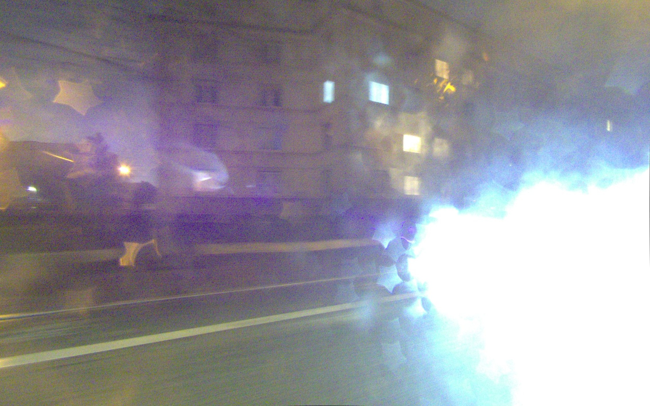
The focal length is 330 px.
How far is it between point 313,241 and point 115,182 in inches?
315

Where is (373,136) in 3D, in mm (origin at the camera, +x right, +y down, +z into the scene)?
(3175, -4617, 23077)

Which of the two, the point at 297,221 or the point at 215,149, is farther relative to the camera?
the point at 215,149

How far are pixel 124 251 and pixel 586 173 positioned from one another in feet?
155

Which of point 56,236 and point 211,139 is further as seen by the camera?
point 211,139

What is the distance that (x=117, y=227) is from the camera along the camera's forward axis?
28.9 feet

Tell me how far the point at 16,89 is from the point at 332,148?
1616 cm

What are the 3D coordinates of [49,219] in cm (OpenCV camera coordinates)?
(-681, 34, 817)

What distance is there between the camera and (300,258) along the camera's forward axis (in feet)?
31.4

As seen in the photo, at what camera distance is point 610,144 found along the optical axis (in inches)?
1687

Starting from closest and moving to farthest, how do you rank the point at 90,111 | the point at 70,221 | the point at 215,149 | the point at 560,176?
1. the point at 90,111
2. the point at 70,221
3. the point at 215,149
4. the point at 560,176

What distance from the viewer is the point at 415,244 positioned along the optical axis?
13.2m

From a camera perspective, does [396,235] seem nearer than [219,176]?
Yes

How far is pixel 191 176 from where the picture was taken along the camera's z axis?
22.9 meters

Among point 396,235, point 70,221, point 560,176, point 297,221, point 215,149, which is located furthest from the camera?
point 560,176

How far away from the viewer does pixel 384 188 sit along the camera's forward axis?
23.1 metres

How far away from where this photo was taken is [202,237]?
10024mm

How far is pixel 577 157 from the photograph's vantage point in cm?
3937

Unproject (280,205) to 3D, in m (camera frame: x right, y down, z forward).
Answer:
(-3.36, 0.00, 23.82)

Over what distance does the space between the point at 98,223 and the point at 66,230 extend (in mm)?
689

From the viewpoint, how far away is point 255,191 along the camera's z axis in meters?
23.5

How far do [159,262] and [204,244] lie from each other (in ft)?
5.78

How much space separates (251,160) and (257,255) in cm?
1472
